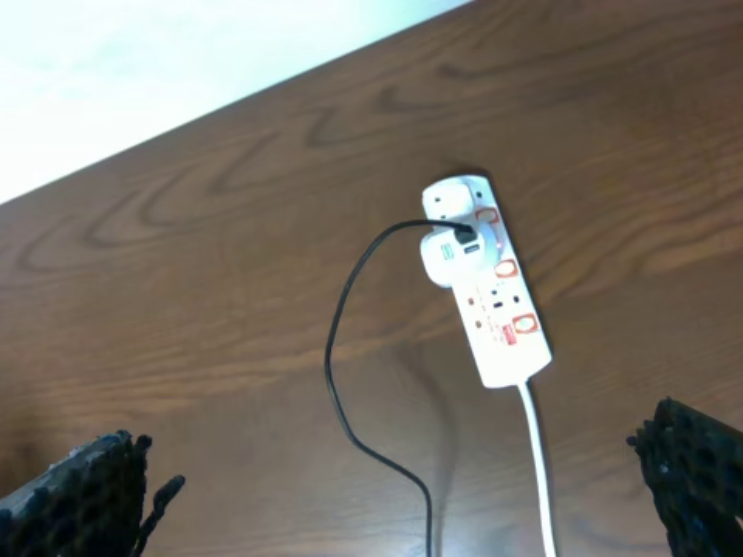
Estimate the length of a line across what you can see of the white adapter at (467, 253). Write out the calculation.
Actual size ≈ 20.7 cm
Endpoints: (441, 182), (516, 385)
Size in the image = √((516 − 441)² + (385 − 182)²) = 216 px
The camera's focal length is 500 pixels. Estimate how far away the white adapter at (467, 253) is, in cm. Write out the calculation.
Depth = focal length × actual size ÷ size in the image = 500 × 20.7 ÷ 216 = 47.9 cm
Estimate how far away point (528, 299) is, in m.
0.467
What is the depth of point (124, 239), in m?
0.640
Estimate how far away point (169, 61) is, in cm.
55.3
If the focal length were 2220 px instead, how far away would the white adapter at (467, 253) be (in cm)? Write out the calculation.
Depth = focal length × actual size ÷ size in the image = 2220 × 20.7 ÷ 216 = 212.8 cm
